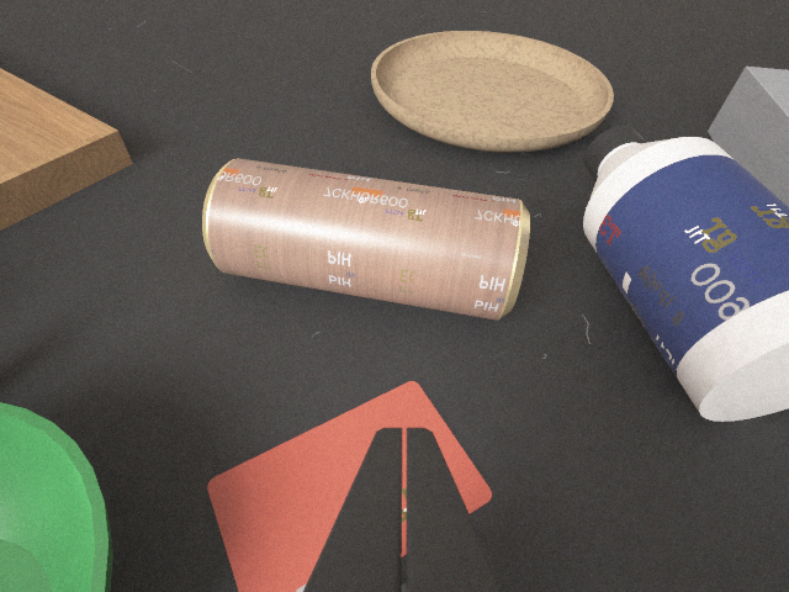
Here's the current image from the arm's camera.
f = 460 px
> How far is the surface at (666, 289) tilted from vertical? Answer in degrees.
Roughly 13°.
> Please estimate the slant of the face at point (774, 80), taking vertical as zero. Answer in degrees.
Roughly 90°.
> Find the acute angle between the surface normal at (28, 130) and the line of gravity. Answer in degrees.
Roughly 0°.
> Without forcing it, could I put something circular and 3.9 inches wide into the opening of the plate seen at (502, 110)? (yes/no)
Yes.
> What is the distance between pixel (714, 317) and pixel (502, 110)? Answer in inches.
Roughly 9.1 inches.
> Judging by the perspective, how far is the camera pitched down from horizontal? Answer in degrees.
Roughly 49°.
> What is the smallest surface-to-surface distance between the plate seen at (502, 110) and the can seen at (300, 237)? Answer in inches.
Roughly 3.3 inches.
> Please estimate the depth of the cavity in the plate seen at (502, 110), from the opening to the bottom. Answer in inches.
Roughly 0.6 inches.
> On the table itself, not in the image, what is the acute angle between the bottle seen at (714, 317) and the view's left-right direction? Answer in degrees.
Roughly 81°.
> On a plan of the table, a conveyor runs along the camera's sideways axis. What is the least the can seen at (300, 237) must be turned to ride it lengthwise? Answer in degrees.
Roughly 11°.
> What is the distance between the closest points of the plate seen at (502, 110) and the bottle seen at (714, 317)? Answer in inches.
Roughly 1.5 inches.
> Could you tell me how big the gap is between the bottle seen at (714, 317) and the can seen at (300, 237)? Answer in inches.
Roughly 1.4 inches.
